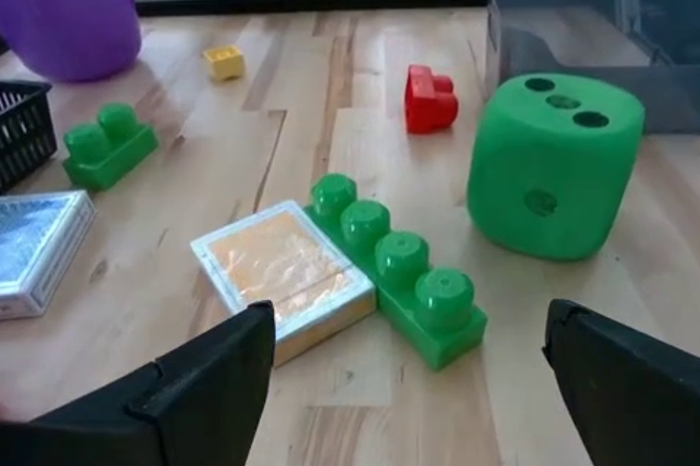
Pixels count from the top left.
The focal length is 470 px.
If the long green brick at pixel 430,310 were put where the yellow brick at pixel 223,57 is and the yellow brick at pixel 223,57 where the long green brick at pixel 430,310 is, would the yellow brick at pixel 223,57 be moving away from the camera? No
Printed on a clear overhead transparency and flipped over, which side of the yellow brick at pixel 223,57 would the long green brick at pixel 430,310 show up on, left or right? Left
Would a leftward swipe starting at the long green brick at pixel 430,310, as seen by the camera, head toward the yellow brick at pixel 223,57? Yes
